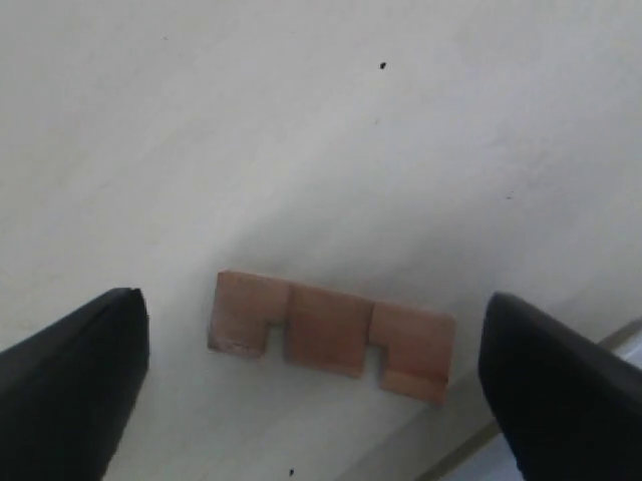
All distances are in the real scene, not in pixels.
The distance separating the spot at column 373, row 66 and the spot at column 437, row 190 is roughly 0.044 m.
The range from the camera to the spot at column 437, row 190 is 0.150 m.
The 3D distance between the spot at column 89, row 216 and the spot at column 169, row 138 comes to 0.040 m.
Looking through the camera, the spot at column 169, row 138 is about 0.169 m away.
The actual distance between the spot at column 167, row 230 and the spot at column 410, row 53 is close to 0.098 m.
